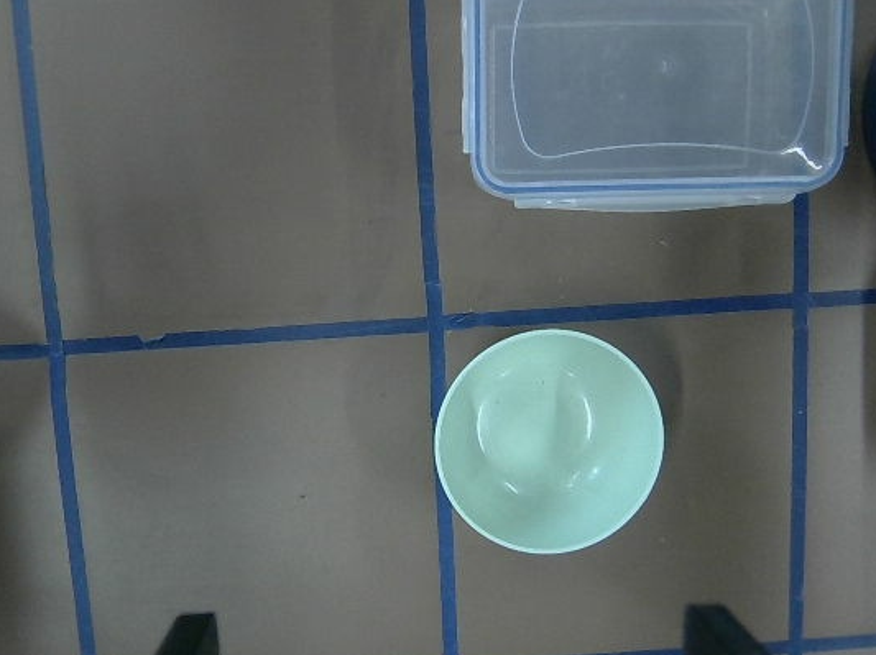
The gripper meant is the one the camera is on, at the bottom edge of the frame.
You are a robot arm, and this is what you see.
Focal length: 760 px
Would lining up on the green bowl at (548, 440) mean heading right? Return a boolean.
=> true
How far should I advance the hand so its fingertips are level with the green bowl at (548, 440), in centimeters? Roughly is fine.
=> 33 cm more.
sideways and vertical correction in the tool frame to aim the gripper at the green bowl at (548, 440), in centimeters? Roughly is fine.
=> Move 9 cm right and 3 cm down.
